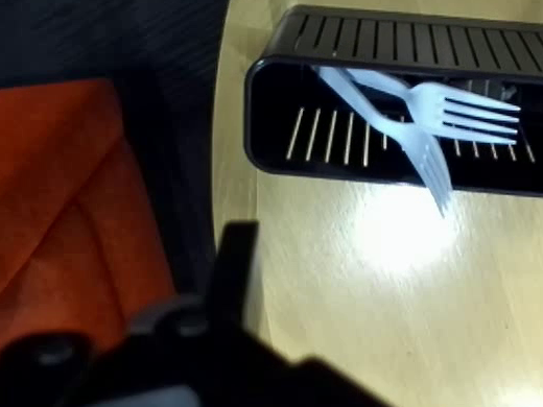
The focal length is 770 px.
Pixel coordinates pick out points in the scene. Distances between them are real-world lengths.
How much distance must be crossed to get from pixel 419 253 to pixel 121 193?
45.3 centimetres

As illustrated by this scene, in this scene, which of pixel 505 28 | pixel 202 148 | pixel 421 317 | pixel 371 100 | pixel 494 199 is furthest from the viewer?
pixel 202 148

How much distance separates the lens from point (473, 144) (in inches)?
16.62

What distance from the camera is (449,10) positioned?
0.449 m

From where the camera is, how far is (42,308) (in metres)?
0.747

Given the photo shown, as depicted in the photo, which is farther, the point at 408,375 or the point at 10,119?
the point at 10,119

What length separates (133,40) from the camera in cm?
105.6

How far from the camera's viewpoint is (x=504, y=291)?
1.794ft

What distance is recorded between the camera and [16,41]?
3.575 feet

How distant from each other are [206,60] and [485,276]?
2.016 feet

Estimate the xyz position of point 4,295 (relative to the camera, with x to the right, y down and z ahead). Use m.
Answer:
(-0.248, 0.085, 0.737)

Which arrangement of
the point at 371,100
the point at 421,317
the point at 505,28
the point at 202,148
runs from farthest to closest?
the point at 202,148
the point at 421,317
the point at 505,28
the point at 371,100

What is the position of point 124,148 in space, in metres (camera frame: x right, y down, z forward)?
(-0.175, -0.066, 0.928)

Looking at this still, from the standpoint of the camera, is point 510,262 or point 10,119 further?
point 10,119

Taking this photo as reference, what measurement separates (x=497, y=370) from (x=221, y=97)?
11.77 inches

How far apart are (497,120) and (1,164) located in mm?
513

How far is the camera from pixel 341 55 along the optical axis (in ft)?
1.213

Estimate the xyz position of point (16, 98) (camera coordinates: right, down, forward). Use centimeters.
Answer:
(-29.8, -12.4, 91.3)

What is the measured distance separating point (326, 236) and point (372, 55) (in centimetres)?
20.1

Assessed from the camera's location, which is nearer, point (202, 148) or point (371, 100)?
point (371, 100)

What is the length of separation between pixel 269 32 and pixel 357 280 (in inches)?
7.78

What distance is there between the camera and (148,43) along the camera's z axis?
1.055 m

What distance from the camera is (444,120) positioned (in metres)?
0.364
